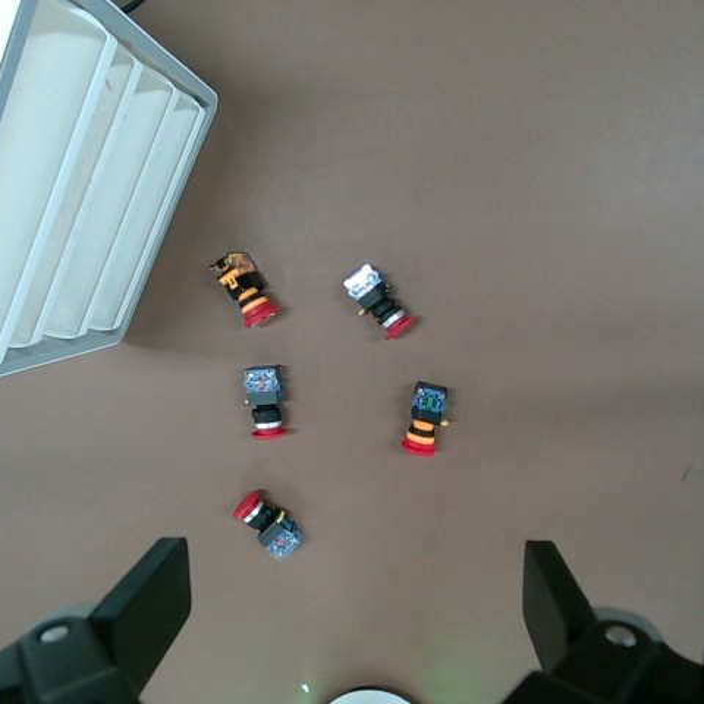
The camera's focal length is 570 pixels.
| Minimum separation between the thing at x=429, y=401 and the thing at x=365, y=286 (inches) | 2.2 |
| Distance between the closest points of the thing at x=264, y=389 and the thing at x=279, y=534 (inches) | 2.7 |
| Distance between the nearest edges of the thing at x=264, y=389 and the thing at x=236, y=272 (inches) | 1.8 |
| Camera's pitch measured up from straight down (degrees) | 11 |
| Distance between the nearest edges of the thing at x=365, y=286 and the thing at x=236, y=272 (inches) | 3.1 |
